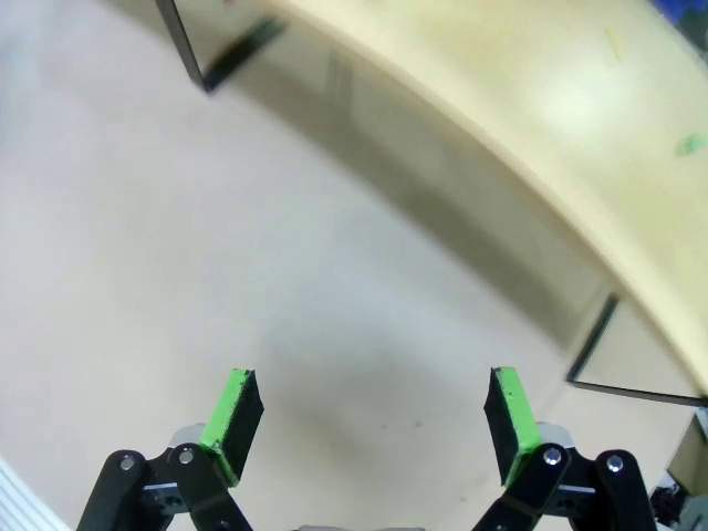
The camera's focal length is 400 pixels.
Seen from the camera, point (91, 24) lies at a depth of 29.9 cm.
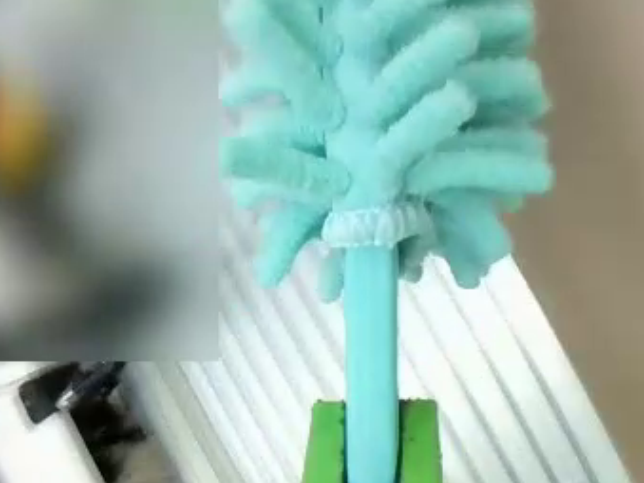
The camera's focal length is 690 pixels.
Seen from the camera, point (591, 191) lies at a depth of 32.1 cm.
